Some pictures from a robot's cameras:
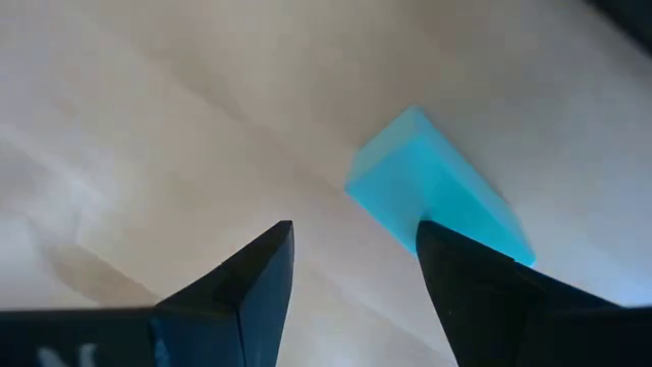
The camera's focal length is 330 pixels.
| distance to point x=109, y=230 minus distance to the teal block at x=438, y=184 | 8.2 centimeters |
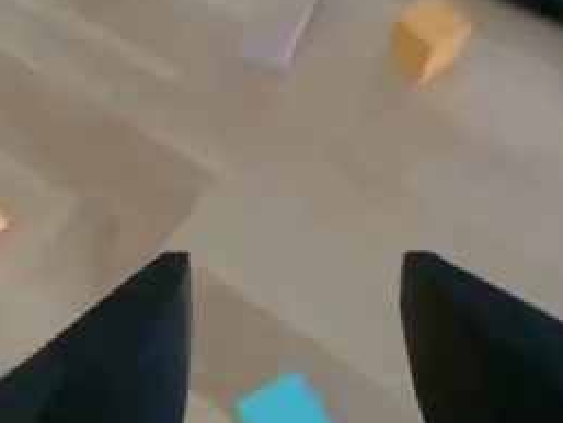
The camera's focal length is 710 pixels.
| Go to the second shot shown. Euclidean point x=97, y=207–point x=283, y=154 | 9.8 centimeters |
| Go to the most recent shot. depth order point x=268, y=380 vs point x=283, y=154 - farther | Point x=283, y=154 |
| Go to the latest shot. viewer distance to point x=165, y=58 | 39.1 centimeters |
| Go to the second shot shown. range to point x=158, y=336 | 7.8 centimeters |
